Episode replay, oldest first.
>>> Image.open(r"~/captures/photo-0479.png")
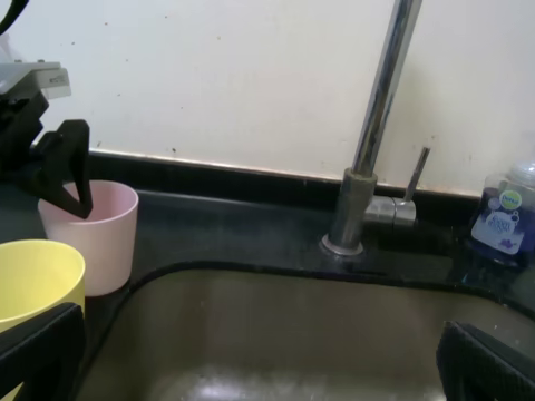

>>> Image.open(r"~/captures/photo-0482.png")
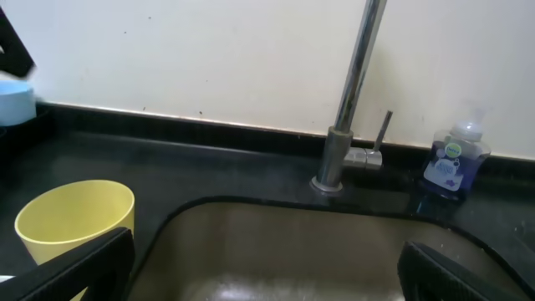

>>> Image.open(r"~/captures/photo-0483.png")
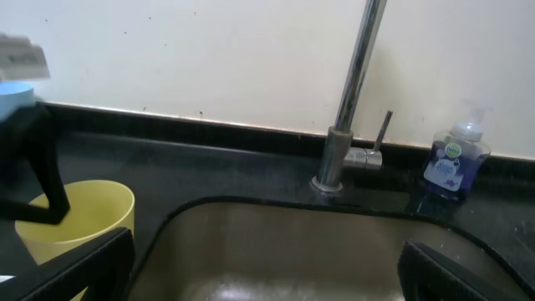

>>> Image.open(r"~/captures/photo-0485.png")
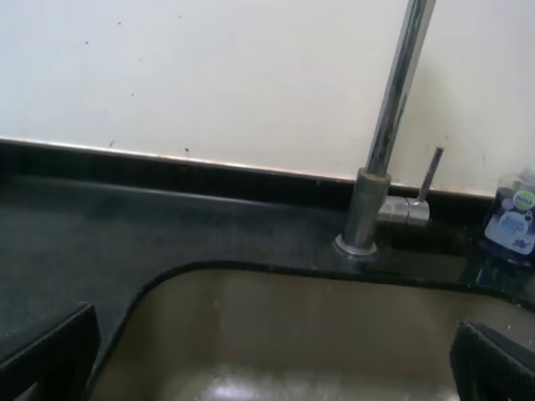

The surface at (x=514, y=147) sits 0.50 metres from the camera.
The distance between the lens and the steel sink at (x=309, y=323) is 0.31 metres.
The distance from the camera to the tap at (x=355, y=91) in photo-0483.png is 0.39 metres.
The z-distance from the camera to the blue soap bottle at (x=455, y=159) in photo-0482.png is 0.43 metres.
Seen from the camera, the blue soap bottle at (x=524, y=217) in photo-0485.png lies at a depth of 0.43 metres.
